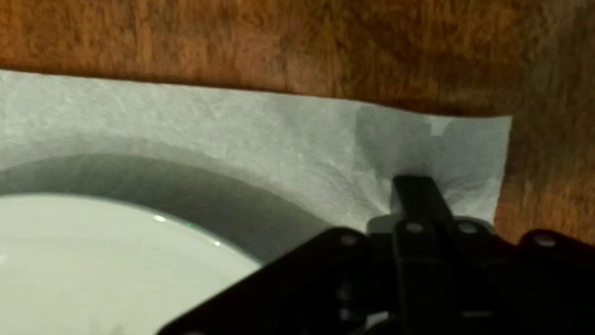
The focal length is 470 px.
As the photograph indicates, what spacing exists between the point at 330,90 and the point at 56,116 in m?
0.10

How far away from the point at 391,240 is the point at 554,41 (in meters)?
0.09

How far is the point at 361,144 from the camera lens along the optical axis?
0.17 metres

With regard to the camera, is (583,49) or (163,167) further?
(163,167)

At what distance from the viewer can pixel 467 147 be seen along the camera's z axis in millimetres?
161

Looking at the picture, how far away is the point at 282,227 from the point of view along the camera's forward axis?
0.18 metres

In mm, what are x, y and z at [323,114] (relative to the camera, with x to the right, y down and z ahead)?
(9, -19, 163)

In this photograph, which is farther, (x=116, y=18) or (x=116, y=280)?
(x=116, y=280)

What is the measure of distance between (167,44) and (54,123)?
0.171 ft

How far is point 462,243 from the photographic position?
119 mm

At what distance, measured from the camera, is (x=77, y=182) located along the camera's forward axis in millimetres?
181

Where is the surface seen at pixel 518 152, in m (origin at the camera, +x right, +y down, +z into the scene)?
(0.079, -0.005, 0.161)

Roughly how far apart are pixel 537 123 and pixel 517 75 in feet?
0.06

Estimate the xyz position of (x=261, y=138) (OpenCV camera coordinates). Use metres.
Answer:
(-0.013, -0.011, 0.168)

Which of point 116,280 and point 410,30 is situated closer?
point 410,30

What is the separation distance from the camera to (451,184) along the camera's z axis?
16.6cm

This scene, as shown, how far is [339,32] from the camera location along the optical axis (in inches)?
6.12

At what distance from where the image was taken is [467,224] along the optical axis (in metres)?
0.13

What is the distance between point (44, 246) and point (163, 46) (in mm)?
86

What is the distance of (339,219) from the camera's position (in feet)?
0.57

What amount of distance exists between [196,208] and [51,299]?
0.07 m
